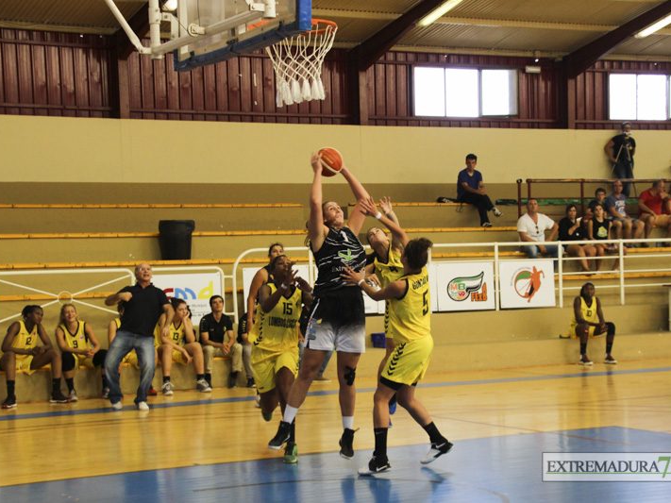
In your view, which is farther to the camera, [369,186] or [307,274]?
[369,186]

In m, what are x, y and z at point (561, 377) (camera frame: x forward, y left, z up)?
(11.43, -3.21, -1.79)

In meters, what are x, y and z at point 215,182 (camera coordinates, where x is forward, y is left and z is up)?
(17.33, 2.55, 1.47)

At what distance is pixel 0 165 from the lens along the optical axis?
1596 centimetres

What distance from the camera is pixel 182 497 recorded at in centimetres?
523

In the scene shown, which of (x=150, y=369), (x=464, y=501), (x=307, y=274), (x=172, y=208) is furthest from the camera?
(x=172, y=208)

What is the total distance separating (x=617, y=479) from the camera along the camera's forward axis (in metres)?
5.39

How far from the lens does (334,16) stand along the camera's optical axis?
16.6 m

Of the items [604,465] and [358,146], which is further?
[358,146]

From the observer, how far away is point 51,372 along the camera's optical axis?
1068 cm

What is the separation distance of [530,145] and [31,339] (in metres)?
13.0

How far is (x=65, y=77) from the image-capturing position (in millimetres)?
17065

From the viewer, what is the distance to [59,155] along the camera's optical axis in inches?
643

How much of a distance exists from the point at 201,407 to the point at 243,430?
6.25ft

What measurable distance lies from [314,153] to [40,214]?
1049 centimetres

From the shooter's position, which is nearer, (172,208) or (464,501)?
(464,501)

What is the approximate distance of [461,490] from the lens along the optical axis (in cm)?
523

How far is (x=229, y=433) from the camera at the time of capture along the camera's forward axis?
25.4 ft

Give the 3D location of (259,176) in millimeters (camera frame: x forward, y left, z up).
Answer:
(17660, 1661, 1621)

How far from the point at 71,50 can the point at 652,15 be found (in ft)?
40.9

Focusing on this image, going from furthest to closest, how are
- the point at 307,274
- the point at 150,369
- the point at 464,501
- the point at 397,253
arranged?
the point at 307,274
the point at 150,369
the point at 397,253
the point at 464,501

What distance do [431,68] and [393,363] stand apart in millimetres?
14722

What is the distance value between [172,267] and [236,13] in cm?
571
